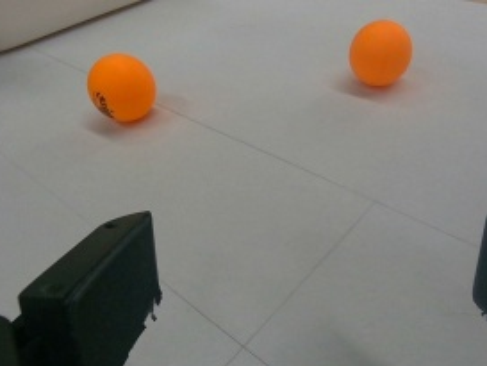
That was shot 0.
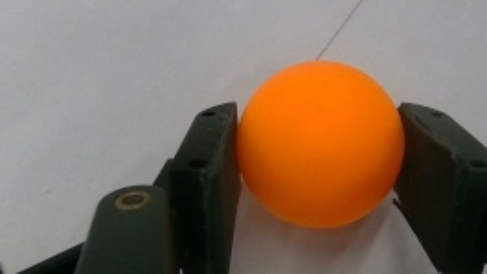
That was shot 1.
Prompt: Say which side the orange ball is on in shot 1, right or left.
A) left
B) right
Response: B

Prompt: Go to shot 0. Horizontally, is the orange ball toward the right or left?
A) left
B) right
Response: A

